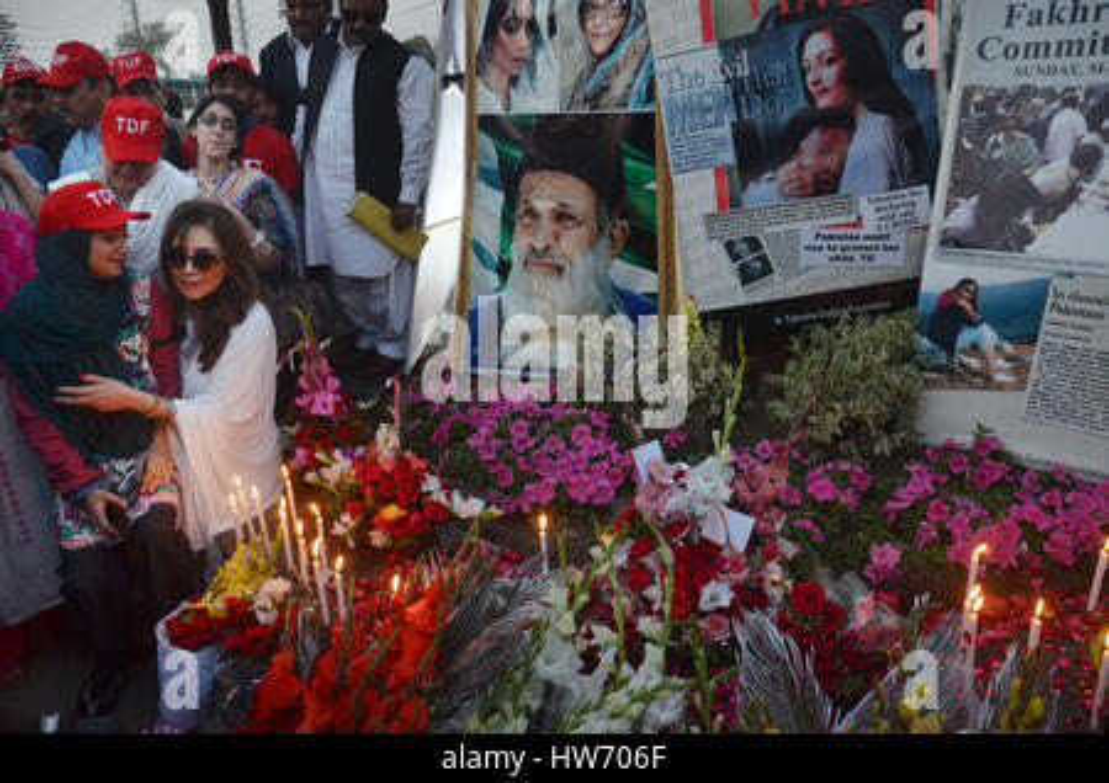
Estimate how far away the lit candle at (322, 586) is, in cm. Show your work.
Edges: (317, 538), (324, 624)
Real size ≈ 25.0 cm
Size in the image = √((324 - 317)² + (624 - 538)²) = 86 px
Focal length ≈ 840 px
Depth = focal length × real size / size in the image = 840 × 25.0 / 86 = 244.2 cm
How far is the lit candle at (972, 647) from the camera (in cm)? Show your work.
Edges: (979, 593), (968, 688)
Real size ≈ 23.5 cm
Size in the image = √((979 - 968)² + (688 - 593)²) = 96 px
Depth = focal length × real size / size in the image = 840 × 23.5 / 96 = 205.6 cm
